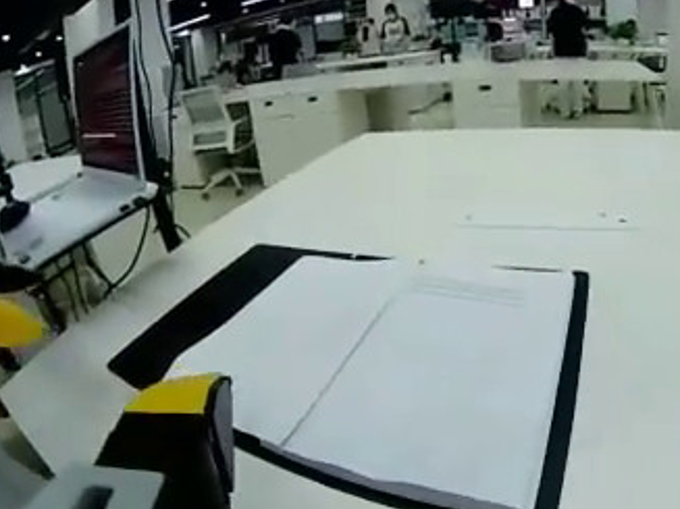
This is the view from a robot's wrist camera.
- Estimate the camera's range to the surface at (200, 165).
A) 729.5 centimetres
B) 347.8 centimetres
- B) 347.8 centimetres
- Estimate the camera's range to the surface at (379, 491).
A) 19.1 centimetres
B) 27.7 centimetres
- B) 27.7 centimetres
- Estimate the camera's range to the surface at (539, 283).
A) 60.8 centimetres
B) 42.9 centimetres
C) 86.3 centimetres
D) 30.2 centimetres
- B) 42.9 centimetres
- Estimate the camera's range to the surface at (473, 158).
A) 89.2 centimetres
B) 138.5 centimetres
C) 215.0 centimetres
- A) 89.2 centimetres
